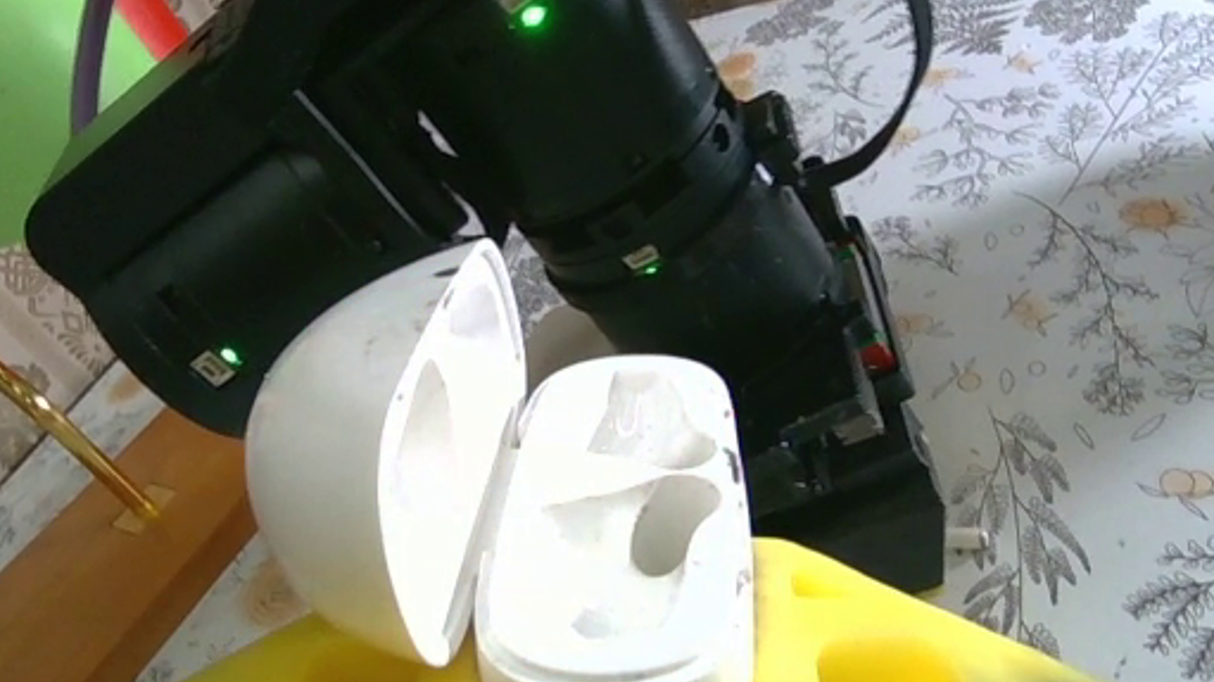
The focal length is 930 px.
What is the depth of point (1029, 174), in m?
0.40
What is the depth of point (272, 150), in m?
0.17
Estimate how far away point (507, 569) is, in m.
0.07
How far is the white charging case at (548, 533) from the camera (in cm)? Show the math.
Real size ≈ 3.8 cm
Edge pixels: (262, 533), (749, 533)
Size in pixels = 749 - 262 = 487 px
Depth = focal length × real size / size in pixels = 930 × 3.8 / 487 = 7.3 cm
